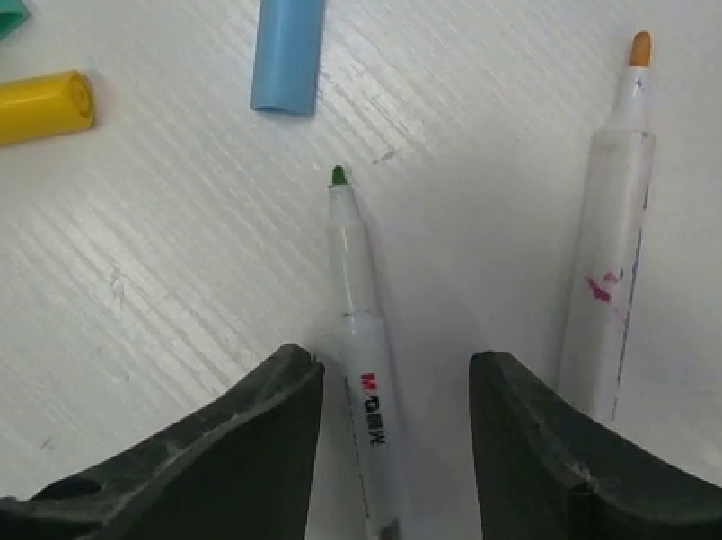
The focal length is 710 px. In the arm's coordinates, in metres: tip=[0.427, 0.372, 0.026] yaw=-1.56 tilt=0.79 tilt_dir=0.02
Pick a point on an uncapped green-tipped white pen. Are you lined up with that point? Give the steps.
Uncapped green-tipped white pen: at (370, 334)
Going straight down, the gripper lands at: (393, 358)
Offset right in the image ≈ -0.005 m
Offset up in the image ≈ 0.006 m
Image right, in the arm's axes = (cos(yaw), sin(yaw)) = (cos(-1.56), sin(-1.56)) = (0.011, -1.000)
Image up, in the arm's axes = (-sin(yaw), cos(yaw)) = (1.000, 0.011)
Move = offset right × image right + offset up × image up = -0.005 × (0.011, -1.000) + 0.006 × (1.000, 0.011) = (0.006, 0.005) m
Target = tip + move = (0.427, 0.372) + (0.006, 0.005) = (0.433, 0.377) m
Distance to move = √(0.006² + 0.005²) = 0.008 m
Lined up (within 0.02 m)? 0.008 < 0.02, so yes
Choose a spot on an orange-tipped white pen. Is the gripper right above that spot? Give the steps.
Orange-tipped white pen: at (609, 244)
Going straight down, the gripper lands at: (393, 358)
Offset right in the image ≈ 0.044 m
Offset up in the image ≈ 0.026 m
Image right, in the arm's axes = (cos(yaw), sin(yaw)) = (cos(-1.56), sin(-1.56)) = (0.011, -1.000)
Image up, in the arm's axes = (-sin(yaw), cos(yaw)) = (1.000, 0.011)
Move = offset right × image right + offset up × image up = 0.044 × (0.011, -1.000) + 0.026 × (1.000, 0.011) = (0.026, -0.044) m
Target = tip + move = (0.427, 0.372) + (0.026, -0.044) = (0.453, 0.328) m
Distance to move = √(0.026² + (-0.044)²) = 0.051 m
Lined up (within 0.02 m)? 0.051 ≥ 0.02, so no
